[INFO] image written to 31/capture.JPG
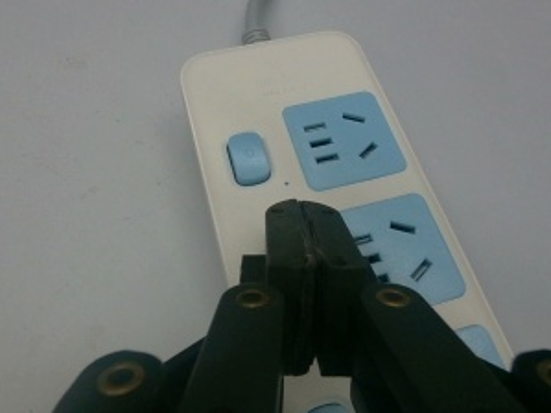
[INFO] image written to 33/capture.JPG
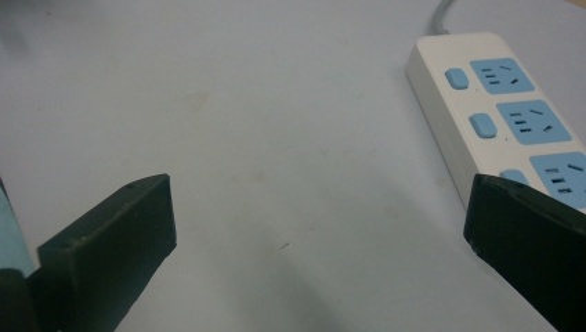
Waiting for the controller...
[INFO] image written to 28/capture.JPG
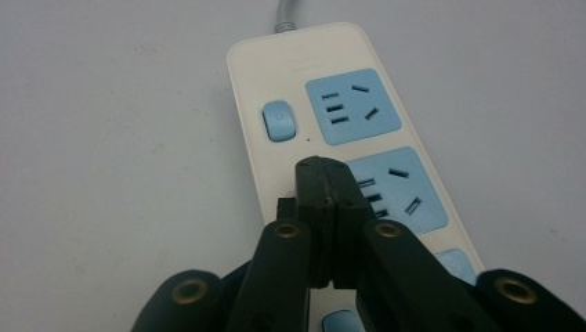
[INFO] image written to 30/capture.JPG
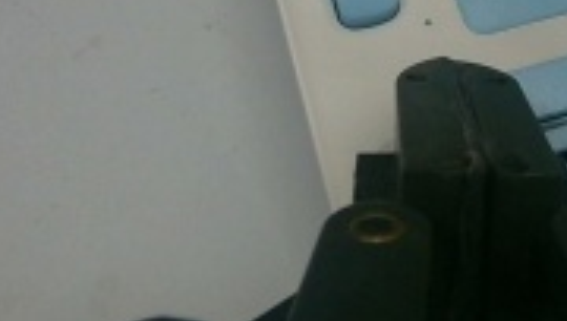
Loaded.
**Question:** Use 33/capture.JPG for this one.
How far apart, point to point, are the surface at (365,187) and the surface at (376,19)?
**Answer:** It comes to 188 mm.

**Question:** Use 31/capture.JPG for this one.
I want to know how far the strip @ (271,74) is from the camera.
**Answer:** The depth is 147 mm.

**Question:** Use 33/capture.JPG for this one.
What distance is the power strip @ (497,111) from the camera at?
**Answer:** 195 mm, roughly.

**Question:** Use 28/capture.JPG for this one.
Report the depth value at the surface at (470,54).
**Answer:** 183 mm.

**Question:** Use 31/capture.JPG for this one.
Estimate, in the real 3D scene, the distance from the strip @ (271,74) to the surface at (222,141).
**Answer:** The distance is about 34 mm.

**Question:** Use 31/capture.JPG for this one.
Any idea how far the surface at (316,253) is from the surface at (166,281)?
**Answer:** I'd say 79 mm.

